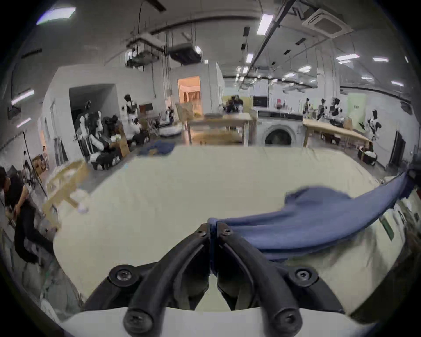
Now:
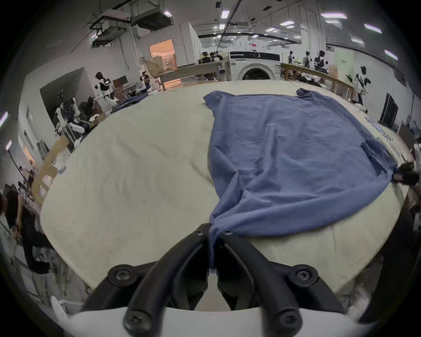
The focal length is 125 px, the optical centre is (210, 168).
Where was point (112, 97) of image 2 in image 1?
[135, 122]
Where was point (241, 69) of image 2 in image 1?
[266, 129]
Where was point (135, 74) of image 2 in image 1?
[161, 104]
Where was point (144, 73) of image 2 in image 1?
[170, 107]
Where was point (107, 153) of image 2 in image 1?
[148, 233]
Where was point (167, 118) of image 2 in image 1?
[207, 208]
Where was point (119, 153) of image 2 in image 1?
[163, 240]
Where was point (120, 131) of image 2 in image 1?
[156, 203]
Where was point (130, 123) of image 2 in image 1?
[165, 195]
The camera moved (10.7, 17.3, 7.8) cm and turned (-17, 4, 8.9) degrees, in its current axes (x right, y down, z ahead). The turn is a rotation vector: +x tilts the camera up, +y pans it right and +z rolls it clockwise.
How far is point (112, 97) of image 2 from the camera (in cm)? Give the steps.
Same point in image 1: (135, 122)
Lens distortion: too large to triangulate
Estimated depth ≈ 232.1 cm
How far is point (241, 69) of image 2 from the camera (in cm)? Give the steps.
Same point in image 1: (266, 129)
Lens distortion: too large to triangulate
Estimated depth ≈ 103.0 cm
